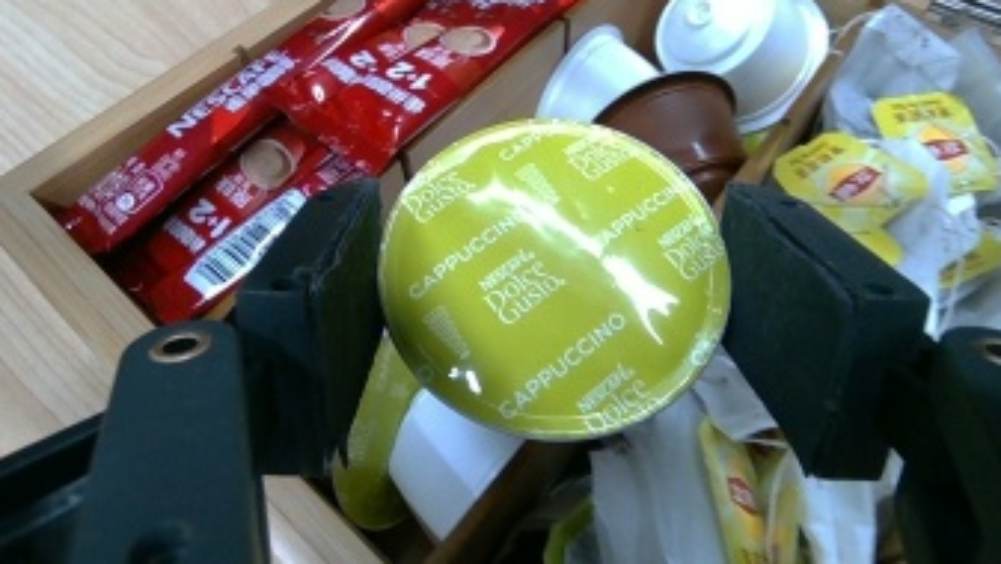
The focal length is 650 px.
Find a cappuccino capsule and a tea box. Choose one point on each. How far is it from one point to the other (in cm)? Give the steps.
Cappuccino capsule: pixel (553, 277), depth: about 8.4 cm
Tea box: pixel (31, 200), depth: about 16.1 cm
Difference in the image plane: about 12.5 cm
Depth difference = 16.1 - 8.4 = 7.7 cm
Total distance = sqrt(difference in the image plane^2 + depth difference^2) = sqrt(12.5^2 + 7.7^2) = 14.7 cm
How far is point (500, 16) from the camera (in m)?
0.191
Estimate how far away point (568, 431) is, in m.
0.078
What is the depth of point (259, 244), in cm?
14.8
